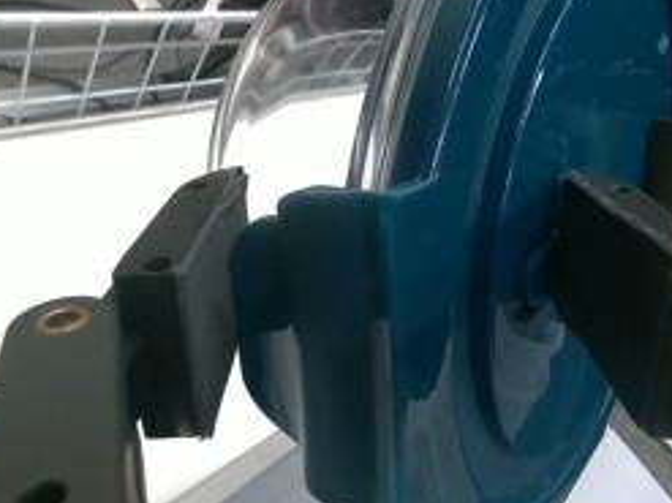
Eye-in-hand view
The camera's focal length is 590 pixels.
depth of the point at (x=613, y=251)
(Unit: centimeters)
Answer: 8.9 cm.
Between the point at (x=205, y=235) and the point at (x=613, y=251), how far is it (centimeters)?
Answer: 6.2 cm.
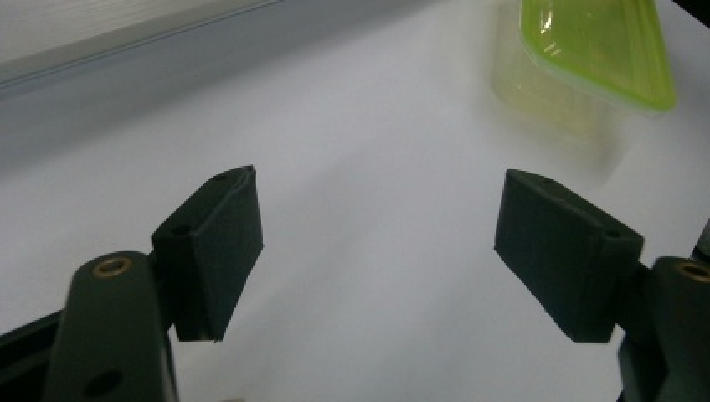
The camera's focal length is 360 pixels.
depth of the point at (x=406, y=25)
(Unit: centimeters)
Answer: 26.2 cm.
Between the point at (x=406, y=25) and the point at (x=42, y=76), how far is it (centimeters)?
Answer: 21.8 cm.
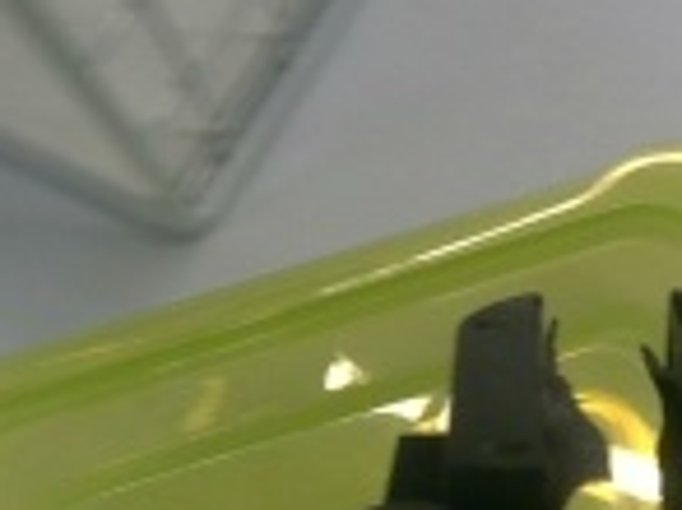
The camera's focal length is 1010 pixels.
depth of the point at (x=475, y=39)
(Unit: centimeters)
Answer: 23.5 cm.
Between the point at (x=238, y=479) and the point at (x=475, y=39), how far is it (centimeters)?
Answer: 11.2 cm.
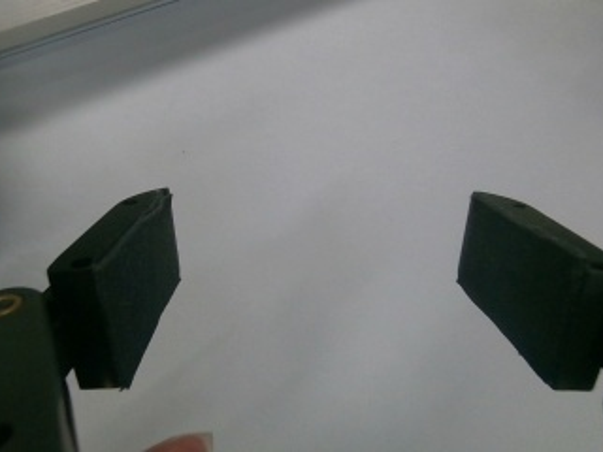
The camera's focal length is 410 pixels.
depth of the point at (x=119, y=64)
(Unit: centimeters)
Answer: 20.6 cm.
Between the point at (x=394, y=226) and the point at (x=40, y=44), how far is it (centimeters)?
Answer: 19.8 cm.
